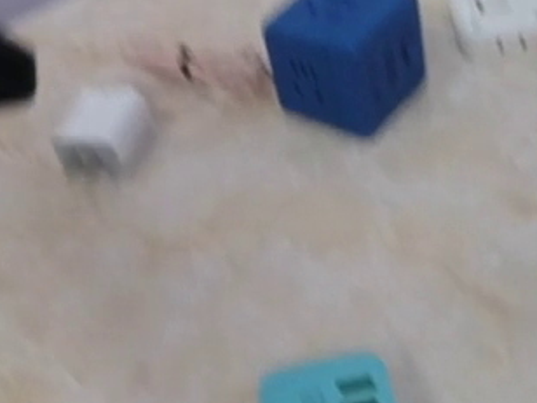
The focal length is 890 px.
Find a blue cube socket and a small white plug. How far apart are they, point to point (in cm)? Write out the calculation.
Blue cube socket: at (346, 49), depth ≈ 41.9 cm
Small white plug: at (504, 9), depth ≈ 47.9 cm
Offset in the image plane ≈ 11.0 cm
Depth offset = 47.9 - 41.9 = 6.0 cm
Distance = sqrt(offset in the image plane^2 + depth offset^2) = sqrt(11.0^2 + 6.0^2) = 12.5 cm
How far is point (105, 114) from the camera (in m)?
0.487
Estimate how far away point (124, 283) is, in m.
0.424
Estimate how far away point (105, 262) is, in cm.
43.8
